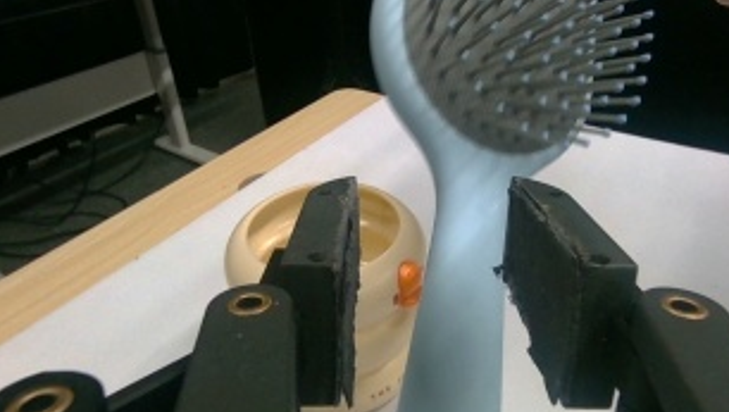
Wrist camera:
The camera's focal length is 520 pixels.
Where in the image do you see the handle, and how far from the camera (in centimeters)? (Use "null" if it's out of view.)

(453, 320), 13.0 cm

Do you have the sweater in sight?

No

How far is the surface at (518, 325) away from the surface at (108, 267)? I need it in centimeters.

Best guess: 32.5 cm.

